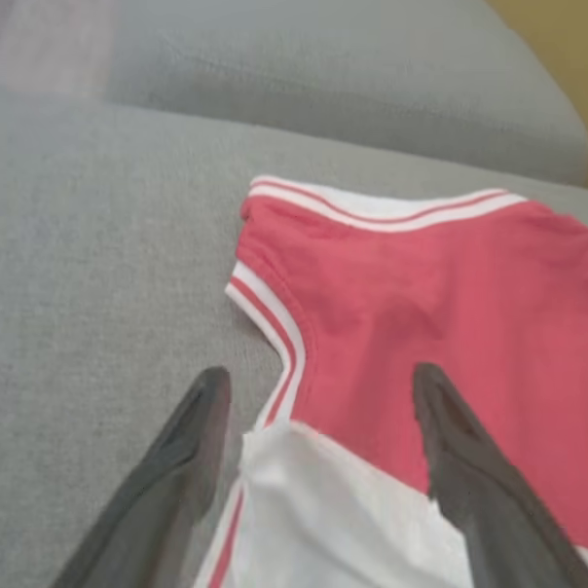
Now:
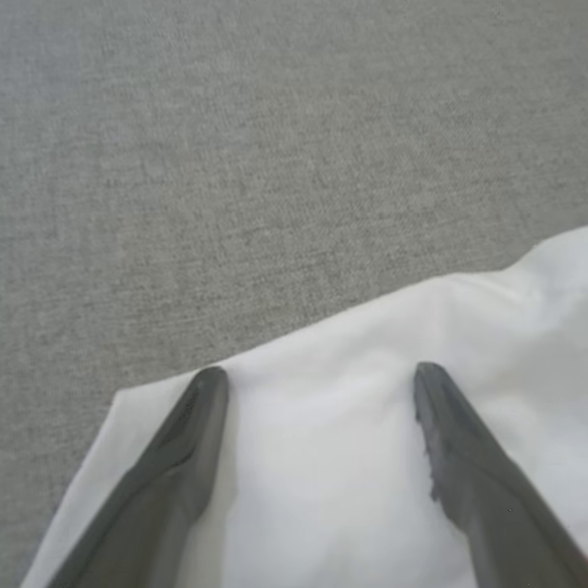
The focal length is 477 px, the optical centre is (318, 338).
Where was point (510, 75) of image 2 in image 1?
hidden
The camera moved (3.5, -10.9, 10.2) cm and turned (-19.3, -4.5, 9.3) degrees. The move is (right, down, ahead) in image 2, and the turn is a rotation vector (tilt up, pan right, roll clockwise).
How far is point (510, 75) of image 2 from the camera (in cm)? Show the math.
In image 1: hidden, so can't triangulate
Depth ≈ 14.7 cm
